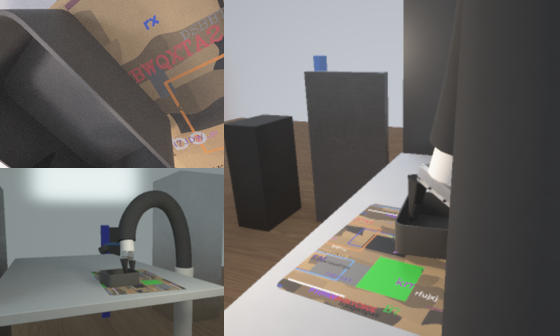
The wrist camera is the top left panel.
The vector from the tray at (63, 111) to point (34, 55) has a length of 2.1 inches.
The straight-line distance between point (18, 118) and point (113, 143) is 3.5 inches.
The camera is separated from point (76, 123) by 6.0 inches.
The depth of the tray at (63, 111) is 5.9 inches.
